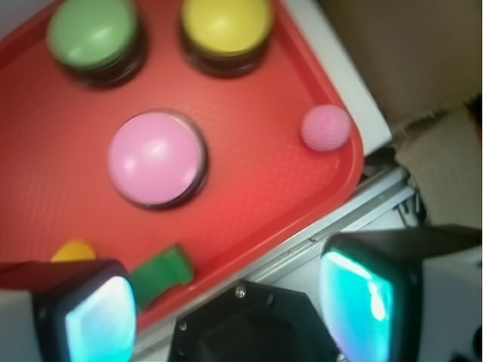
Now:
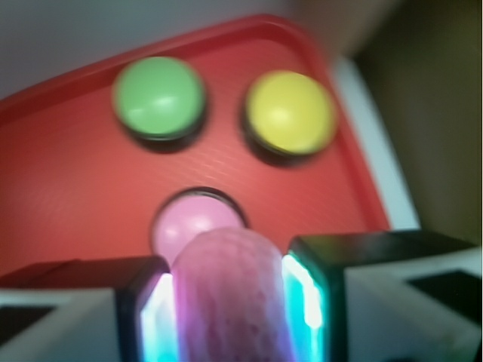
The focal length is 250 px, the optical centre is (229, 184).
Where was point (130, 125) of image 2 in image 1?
[69, 63]
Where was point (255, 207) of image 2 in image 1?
[215, 125]
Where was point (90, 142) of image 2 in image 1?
[39, 96]
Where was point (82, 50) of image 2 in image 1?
[17, 10]
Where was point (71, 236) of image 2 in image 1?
[40, 191]
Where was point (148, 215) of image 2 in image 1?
[110, 153]
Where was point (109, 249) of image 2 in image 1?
[79, 195]
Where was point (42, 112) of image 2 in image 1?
out of view
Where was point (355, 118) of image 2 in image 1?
[300, 19]
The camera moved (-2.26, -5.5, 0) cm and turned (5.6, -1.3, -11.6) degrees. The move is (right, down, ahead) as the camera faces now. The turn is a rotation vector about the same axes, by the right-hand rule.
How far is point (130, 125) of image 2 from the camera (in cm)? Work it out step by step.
Match in image 1: (69, 63)
Lens distortion: too large to triangulate
Estimated depth ≈ 20.7 cm
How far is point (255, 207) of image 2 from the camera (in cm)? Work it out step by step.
Match in image 1: (215, 125)
Lens distortion: small
Corrected for the turn = (215, 125) rotated by (-5.6, 1.3, 11.6) degrees = (230, 149)
Shift in y = 149 − 207 = -58 px
Pixels from centre = 149 − 184 = -35 px
Depth = (focal length × move down − pixels from centre × move ahead) / shift = (250 × (-5.5) − (-35) × 0) / (-58) = (-1375 − 0) / (-58) = -1375 / (-58) = 23.7 cm
